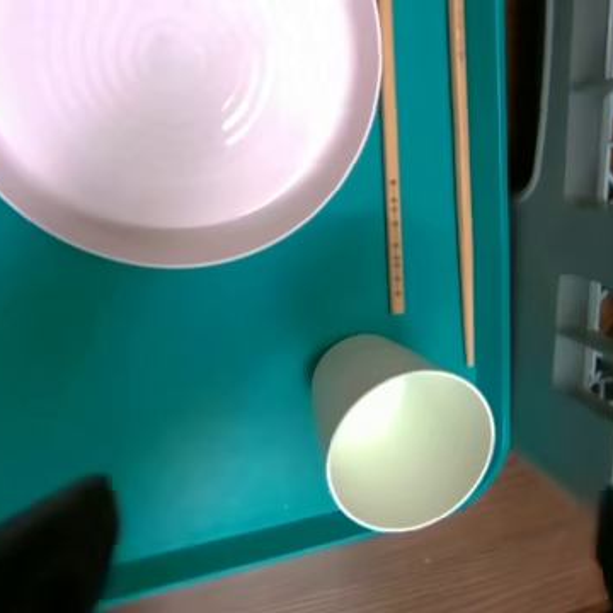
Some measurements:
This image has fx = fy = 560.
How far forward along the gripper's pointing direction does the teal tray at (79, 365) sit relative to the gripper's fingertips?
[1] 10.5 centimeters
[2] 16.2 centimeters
2
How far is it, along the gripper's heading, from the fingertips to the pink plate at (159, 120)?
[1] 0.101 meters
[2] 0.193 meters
2
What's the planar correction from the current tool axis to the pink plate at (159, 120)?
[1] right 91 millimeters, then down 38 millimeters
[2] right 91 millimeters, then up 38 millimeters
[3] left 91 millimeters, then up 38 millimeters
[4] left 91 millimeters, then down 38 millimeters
3
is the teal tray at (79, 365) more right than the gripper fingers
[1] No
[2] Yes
1
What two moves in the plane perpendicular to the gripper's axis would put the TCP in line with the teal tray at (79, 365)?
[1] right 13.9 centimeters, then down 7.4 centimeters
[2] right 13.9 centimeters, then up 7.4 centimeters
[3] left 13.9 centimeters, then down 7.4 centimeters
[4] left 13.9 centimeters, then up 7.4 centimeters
3
